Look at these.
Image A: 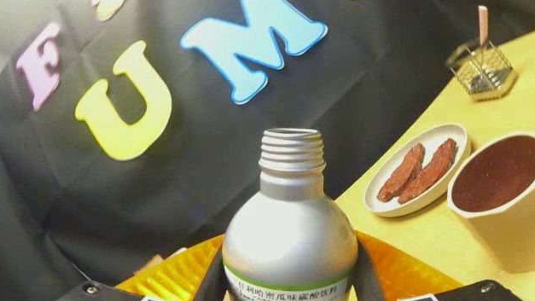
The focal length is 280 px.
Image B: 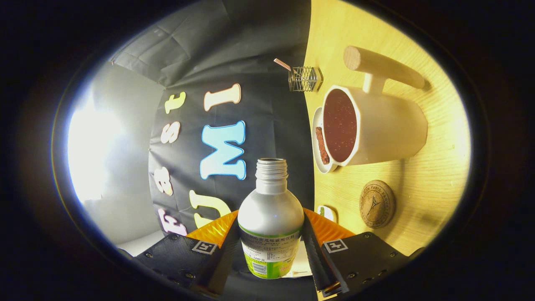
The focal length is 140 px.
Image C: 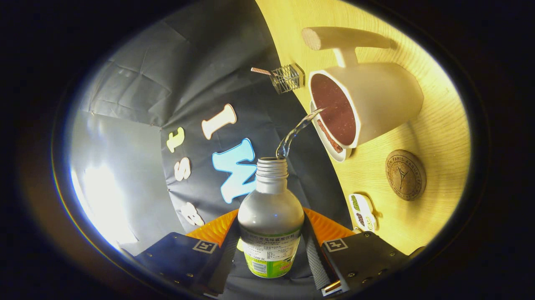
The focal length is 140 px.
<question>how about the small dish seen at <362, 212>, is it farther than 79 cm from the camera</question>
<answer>nope</answer>
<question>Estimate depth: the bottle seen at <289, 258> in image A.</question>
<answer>The camera is 9.9 cm from the bottle seen at <289, 258> in image A.</answer>
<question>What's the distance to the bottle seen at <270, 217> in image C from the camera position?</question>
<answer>Roughly 9.6 cm from the viewpoint.</answer>
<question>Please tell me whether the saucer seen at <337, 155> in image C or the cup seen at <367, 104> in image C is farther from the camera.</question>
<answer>The saucer is the farther one.</answer>
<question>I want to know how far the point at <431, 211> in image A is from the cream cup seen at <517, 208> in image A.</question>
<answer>I'd say 22.9 cm.</answer>
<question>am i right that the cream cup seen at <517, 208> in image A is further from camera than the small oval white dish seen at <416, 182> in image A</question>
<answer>nope</answer>
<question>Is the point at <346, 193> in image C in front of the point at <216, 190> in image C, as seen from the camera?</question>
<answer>yep</answer>
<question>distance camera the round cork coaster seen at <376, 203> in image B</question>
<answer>Estimated at 16.7 cm.</answer>
